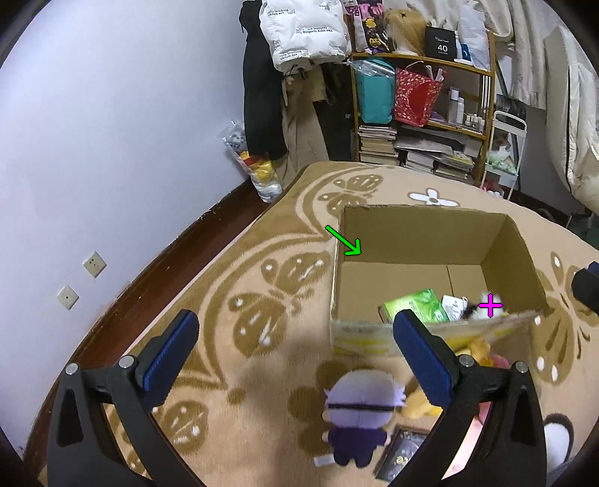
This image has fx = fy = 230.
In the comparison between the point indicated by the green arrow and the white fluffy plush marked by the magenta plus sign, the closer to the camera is the white fluffy plush marked by the magenta plus sign.
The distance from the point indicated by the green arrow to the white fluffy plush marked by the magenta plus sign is 199mm.
